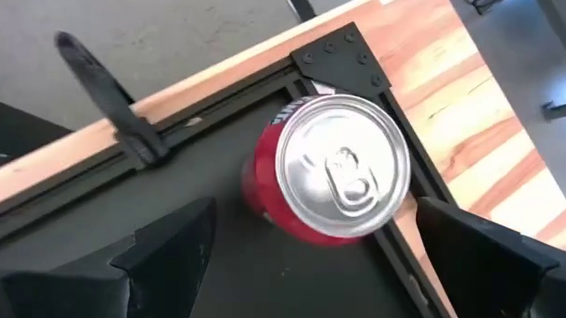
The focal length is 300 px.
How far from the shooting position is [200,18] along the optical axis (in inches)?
43.11

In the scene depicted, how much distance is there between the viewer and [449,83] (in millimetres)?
262

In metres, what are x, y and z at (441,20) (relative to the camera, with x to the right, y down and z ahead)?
(0.145, -0.127, 0.271)

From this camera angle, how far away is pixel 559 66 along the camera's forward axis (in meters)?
1.34

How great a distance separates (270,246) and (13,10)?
1278 millimetres

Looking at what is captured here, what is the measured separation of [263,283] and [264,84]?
0.480 ft

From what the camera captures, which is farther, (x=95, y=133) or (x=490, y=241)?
(x=95, y=133)

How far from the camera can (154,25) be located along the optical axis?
1.06m

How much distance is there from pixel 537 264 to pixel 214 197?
193 millimetres

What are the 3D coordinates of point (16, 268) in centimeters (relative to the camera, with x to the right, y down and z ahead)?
(-17.5, 7.2, 19.8)

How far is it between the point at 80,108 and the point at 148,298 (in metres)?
1.14

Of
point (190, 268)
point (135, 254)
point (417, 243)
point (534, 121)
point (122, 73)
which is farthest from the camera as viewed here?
point (534, 121)

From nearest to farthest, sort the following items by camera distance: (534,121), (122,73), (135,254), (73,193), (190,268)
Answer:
(135,254), (190,268), (73,193), (122,73), (534,121)

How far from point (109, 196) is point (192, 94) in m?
0.09

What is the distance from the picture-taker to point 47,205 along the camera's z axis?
7.77 inches

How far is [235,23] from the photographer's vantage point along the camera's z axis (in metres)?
1.11

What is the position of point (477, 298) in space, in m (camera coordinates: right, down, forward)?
(0.050, 0.036, 0.075)

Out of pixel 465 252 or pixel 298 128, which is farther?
pixel 298 128

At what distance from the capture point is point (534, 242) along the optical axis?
0.07 meters

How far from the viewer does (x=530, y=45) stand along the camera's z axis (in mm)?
1328

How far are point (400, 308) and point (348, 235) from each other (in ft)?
0.55

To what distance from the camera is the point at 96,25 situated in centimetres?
102.9
